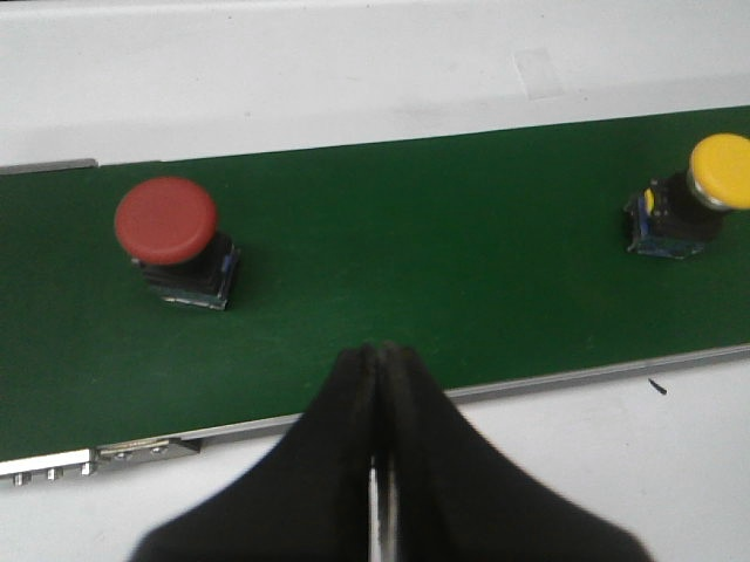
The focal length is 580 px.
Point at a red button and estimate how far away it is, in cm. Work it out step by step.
Pixel: (165, 217)
Endpoints: (166, 177), (166, 264)
Apparent span = 264 - 177 = 87 px
Real span ≈ 3.7 cm
Distance = focal length × real span / apparent span = 580 × 3.7 / 87 = 24.7 cm
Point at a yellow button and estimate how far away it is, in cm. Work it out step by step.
Pixel: (720, 158)
Endpoints: (720, 134), (720, 201)
Apparent span = 201 - 134 = 67 px
Real span ≈ 3.2 cm
Distance = focal length × real span / apparent span = 580 × 3.2 / 67 = 27.7 cm
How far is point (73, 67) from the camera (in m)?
0.42
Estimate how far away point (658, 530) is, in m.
0.34
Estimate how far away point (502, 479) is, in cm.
6.7
